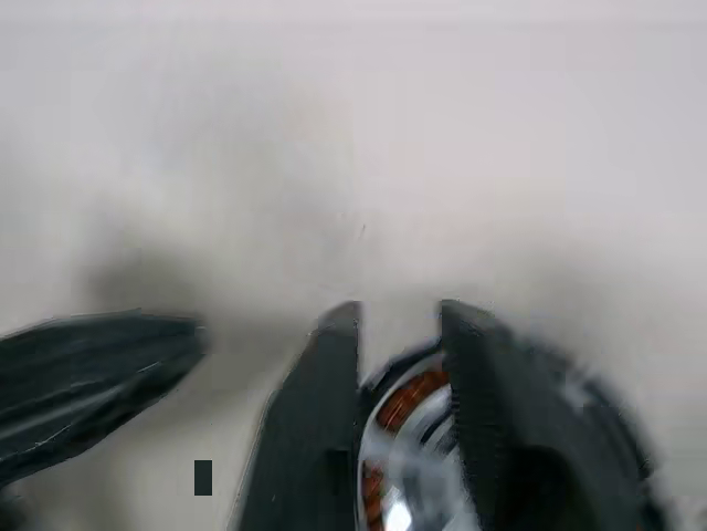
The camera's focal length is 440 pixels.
Relative to the camera, the spot at 90,445 sits at a depth of 11 cm.
Of the spot at 42,332 and the spot at 270,431, the more distant from the viewpoint is the spot at 42,332.
Relative to the camera, the spot at 461,309 sits at a depth of 9 cm.
The z-distance from the camera to the spot at 39,382 is 11 cm.
In this image, the depth of the spot at 82,367 is roughly 11 cm.
Relative to the camera, the spot at 257,451 sits at a depth of 6 cm.
